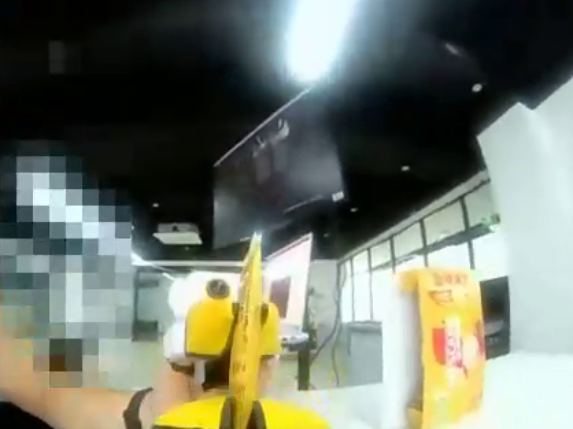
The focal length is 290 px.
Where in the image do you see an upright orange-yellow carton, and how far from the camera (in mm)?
[442,347], 335 mm

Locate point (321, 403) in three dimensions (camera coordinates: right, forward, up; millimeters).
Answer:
(79, 465, -352)

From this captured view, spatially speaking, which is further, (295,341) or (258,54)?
(258,54)

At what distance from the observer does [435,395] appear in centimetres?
30.2

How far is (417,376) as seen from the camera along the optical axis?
1.089ft

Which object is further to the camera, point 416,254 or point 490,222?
point 416,254

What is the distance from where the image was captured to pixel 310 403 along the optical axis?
46.6 centimetres

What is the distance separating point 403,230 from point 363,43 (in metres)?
3.43

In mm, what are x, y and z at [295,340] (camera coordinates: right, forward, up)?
(26, 607, -280)

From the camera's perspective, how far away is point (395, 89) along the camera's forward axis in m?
2.29

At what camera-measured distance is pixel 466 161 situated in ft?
9.94

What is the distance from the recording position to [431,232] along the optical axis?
401.0cm

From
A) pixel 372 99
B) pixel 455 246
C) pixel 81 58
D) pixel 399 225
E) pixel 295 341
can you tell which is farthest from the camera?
pixel 399 225

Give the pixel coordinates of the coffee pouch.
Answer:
[244, 374]

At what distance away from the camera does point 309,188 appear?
693 mm

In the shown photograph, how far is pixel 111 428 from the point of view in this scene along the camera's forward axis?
0.710ft

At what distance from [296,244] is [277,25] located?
1666 mm

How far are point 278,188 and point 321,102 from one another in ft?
0.86

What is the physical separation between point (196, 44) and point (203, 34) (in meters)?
0.10
